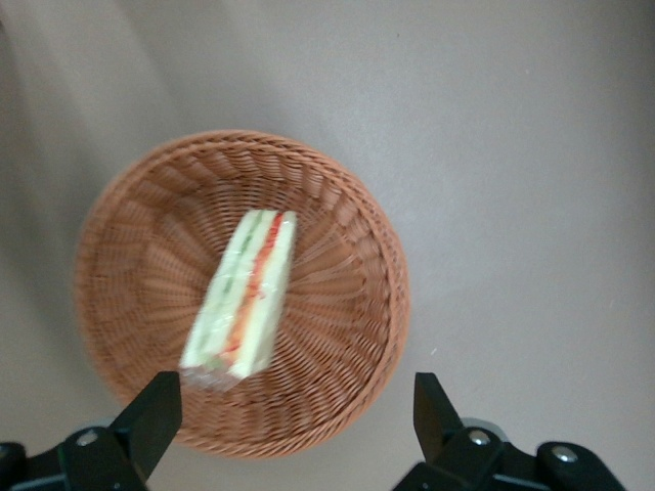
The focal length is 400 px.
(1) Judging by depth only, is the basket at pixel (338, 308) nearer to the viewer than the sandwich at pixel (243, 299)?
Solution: Nope.
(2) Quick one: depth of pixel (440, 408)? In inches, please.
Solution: Depth: 4.7 in.
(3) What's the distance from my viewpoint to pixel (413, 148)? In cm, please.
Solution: Depth: 37.4 cm.
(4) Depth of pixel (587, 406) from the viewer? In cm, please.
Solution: I'd estimate 41.2 cm.
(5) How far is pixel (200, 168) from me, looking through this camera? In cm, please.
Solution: Depth: 34.6 cm.
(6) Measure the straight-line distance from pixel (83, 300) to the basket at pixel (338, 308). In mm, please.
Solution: 228 mm or so.
